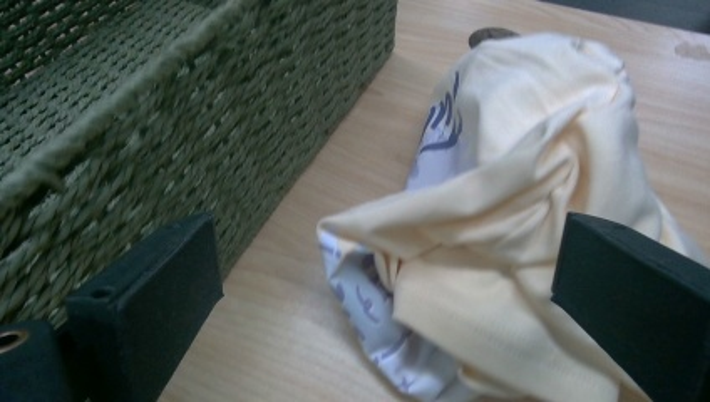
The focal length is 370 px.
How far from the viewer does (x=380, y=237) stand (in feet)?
0.468

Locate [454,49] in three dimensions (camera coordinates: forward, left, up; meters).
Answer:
(0.312, -0.086, 0.130)

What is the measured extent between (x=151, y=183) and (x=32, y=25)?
10.83 inches

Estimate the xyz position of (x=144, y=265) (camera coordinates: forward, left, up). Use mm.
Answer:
(64, 37, -12)

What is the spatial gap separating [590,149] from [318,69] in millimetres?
140

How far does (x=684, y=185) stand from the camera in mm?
225

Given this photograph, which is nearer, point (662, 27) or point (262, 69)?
point (262, 69)

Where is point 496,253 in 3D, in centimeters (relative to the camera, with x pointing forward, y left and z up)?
(13.3, -5.2, -1.9)

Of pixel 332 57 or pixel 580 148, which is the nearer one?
pixel 580 148

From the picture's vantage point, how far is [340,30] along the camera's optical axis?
208 millimetres

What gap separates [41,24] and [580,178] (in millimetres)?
392

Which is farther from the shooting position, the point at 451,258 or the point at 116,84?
the point at 116,84

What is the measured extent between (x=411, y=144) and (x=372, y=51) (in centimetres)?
7.6

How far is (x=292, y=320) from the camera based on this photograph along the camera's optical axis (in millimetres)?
188

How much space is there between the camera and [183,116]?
0.130 meters

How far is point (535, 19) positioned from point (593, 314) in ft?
1.115

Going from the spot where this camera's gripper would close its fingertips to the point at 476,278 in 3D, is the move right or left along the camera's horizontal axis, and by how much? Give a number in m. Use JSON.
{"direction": "right", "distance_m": 0.038}

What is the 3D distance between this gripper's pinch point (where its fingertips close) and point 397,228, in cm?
2.8

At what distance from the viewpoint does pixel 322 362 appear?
0.177 metres

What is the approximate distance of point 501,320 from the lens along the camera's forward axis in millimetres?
133

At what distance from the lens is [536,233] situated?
0.415 ft

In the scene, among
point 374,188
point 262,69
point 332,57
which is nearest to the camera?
point 262,69

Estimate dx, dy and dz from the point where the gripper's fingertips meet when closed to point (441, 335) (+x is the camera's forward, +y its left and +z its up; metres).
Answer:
(0.025, -0.024, -0.045)

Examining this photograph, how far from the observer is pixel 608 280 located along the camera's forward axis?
0.073 meters

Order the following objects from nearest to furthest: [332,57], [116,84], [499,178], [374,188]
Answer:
1. [499,178]
2. [332,57]
3. [374,188]
4. [116,84]

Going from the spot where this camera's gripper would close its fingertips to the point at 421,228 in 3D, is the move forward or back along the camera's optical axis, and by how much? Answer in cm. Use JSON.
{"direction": "forward", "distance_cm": 2.5}

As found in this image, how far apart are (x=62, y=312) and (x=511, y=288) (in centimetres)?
14.5
